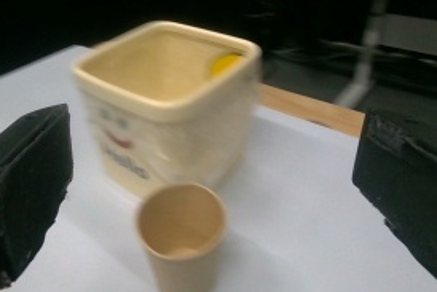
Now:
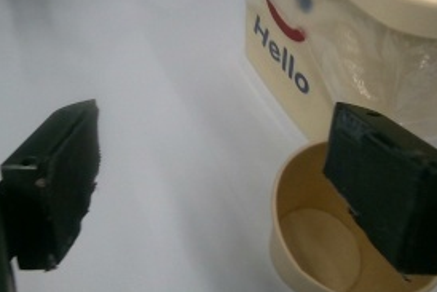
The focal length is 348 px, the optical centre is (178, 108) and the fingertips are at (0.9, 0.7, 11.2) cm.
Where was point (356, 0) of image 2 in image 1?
[142, 115]
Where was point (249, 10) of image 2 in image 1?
[97, 141]
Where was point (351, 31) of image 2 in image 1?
[148, 130]
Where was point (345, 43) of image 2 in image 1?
[149, 138]
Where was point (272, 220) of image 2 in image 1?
[143, 242]
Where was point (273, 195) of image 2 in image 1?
[135, 227]
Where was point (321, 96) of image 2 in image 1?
[153, 174]
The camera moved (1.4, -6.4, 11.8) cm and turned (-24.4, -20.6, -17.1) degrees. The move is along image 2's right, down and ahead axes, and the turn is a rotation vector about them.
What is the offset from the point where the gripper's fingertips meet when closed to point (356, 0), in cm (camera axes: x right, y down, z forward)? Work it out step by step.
Same point in image 1: (142, 115)
Lens distortion: small
Corrected for the turn = (142, 115) rotated by (24.4, 20.6, 17.1) degrees = (296, -35)
Disparity in x = 296 - 356 = -60 px
Pixels from centre = 296 - 178 = 118 px
Depth = (focal length * move right - pixels from centre * move ahead) / disparity = (348 * 1.4 - 118 * 11.8) / (-60) = (487.2 - 1392.4) / (-60) = -905.2 / (-60) = 15.1 cm
Right of the camera = (x - centre x) * depth / focal length = (356 - 178) * 15.1 / 348 = 7.7 cm
Down from the camera = (y - centre y) * depth / focal length = (0 - 108) * 15.1 / 348 = -4.7 cm
From the fingertips = (right, down, depth) - fingertips = (7.7, -4.7, 15.1) - (0.9, 0.7, 11.2) = (6.8, -5.4, 3.9) cm
Would closing now pinch that exact spot? no
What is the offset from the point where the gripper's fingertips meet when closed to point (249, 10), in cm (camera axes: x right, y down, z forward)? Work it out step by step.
Same point in image 1: (97, 141)
Lens distortion: small
Corrected for the turn = (97, 141) rotated by (24.4, 20.6, 17.1) degrees = (240, -18)
Disparity in y = -18 - 10 = -28 px
Pixels from centre = -18 - 108 = -126 px
Depth = (focal length * move down - pixels from centre * move ahead) / disparity = (348 * (-6.4) - (-126) * 11.8) / (-28) = (-2227.2 - (-1486.8)) / (-28) = -740.4 / (-28) = 26.4 cm
Right of the camera = (x - centre x) * depth / focal length = (249 - 178) * 26.4 / 348 = 5.4 cm
Down from the camera = (y - centre y) * depth / focal length = (10 - 108) * 26.4 / 348 = -7.4 cm
From the fingertips = (right, down, depth) - fingertips = (5.4, -7.4, 26.4) - (0.9, 0.7, 11.2) = (4.5, -8.1, 15.2) cm
Would closing now pinch that exact spot? no
